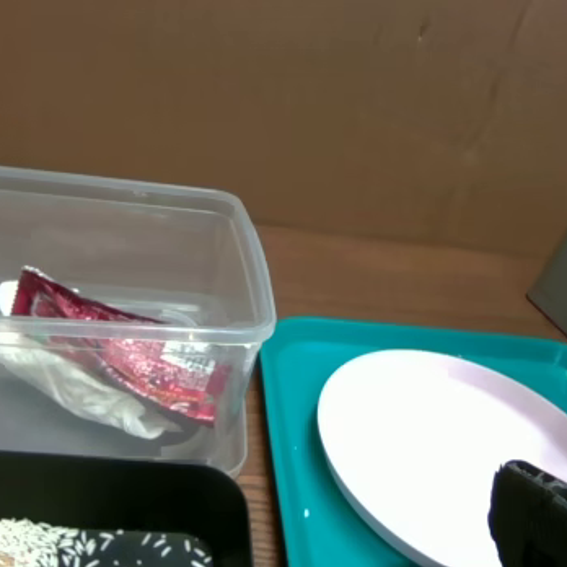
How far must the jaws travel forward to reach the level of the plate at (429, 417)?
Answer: 0.22 metres
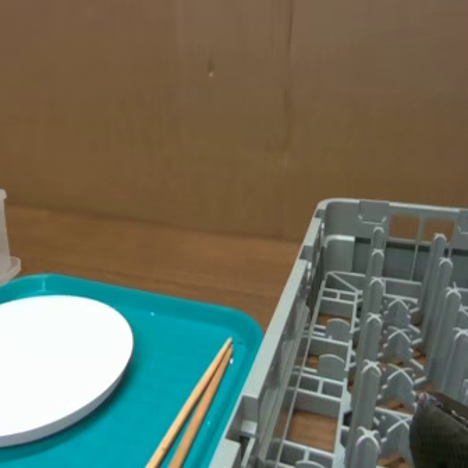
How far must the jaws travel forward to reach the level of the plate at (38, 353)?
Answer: 0.26 metres
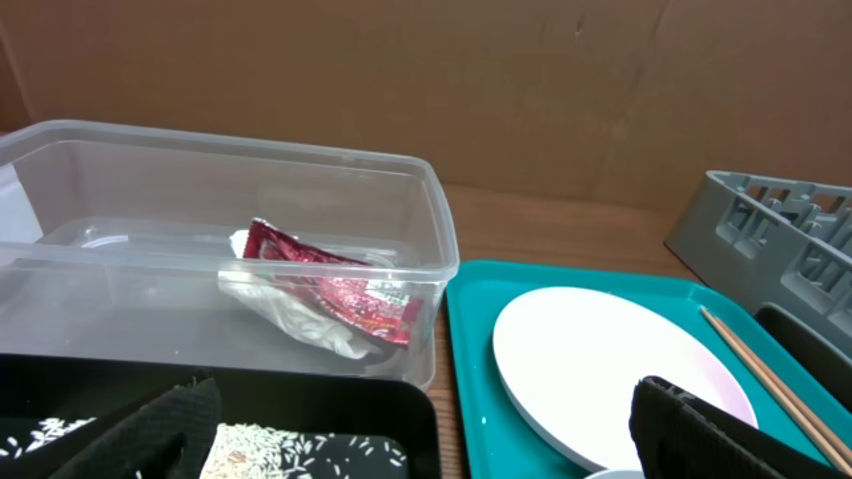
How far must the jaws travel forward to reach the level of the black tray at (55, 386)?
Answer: 0.10 metres
